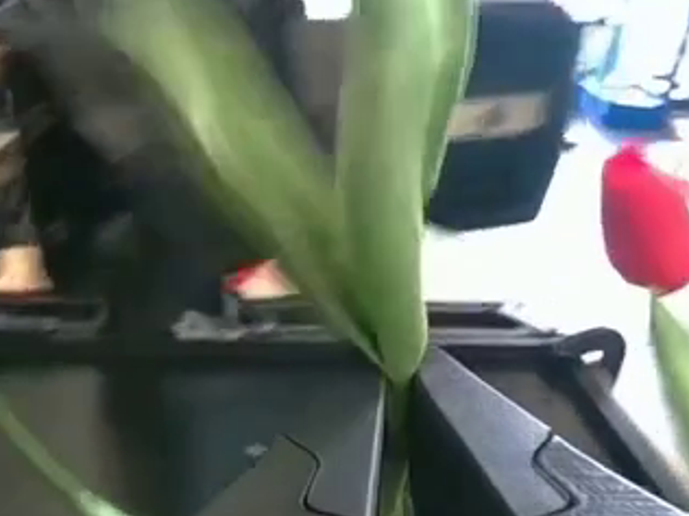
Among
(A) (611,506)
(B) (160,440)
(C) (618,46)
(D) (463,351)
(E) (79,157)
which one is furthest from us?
(C) (618,46)

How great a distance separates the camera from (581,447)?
1.745 ft

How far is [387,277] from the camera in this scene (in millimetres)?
101

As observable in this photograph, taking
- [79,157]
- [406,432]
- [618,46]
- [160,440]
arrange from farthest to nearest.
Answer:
[618,46] > [160,440] > [79,157] > [406,432]

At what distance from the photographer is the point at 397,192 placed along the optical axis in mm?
100

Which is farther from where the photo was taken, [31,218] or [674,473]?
[674,473]

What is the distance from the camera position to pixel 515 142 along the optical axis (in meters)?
0.189

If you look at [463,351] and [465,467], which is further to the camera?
[463,351]

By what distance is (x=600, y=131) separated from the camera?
4586mm

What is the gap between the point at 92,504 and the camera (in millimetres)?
432

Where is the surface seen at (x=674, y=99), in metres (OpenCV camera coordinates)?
(2.073, -1.000, 4.460)

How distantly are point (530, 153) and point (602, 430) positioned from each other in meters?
0.415

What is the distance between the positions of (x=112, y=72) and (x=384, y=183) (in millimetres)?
73

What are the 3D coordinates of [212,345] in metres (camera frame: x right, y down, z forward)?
(-0.107, 0.071, 0.578)

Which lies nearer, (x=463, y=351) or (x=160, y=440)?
(x=160, y=440)

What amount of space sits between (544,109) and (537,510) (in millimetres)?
144

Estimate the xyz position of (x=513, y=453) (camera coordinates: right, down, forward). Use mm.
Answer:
(17, 20, 71)

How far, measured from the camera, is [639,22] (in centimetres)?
441.1

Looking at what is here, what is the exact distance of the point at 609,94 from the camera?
4571 mm

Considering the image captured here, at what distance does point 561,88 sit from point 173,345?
45.3cm

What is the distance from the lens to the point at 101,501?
17.12 inches

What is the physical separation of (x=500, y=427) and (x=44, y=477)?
0.441m

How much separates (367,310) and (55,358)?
0.511 metres
